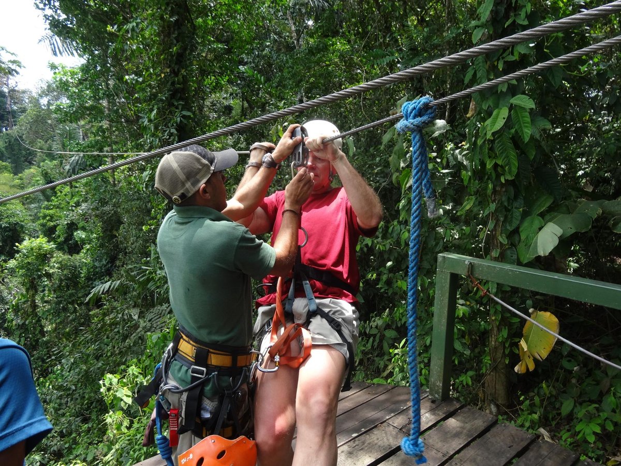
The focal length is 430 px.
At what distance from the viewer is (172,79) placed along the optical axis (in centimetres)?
560

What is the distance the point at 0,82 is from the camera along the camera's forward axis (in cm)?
4300

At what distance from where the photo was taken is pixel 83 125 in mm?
14125

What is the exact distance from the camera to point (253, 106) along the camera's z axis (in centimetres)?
866

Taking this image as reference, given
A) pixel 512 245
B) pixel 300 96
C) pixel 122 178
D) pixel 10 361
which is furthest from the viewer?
pixel 122 178

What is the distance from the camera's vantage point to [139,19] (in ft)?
19.4

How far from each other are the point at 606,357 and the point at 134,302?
6923 millimetres

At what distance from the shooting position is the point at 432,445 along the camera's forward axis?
2.10 meters

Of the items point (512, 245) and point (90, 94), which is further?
point (90, 94)

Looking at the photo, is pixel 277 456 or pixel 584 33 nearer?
pixel 277 456

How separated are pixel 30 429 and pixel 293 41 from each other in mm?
9378

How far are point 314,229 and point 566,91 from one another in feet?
6.39

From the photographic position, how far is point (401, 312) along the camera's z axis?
3.77m

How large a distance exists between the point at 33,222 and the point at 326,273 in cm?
2365

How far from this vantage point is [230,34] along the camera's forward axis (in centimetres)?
888

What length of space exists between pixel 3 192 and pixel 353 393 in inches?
1019

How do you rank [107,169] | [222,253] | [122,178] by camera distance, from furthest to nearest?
[122,178]
[107,169]
[222,253]

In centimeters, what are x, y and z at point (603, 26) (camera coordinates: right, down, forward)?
(234, -165, 340)

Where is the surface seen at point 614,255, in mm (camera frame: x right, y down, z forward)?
(2263, 164, 3170)

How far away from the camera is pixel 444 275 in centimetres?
236

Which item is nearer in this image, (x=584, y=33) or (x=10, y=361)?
(x=10, y=361)

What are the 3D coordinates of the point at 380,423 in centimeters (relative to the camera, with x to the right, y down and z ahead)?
(38, 103, 230)

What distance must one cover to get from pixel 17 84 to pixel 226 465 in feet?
179
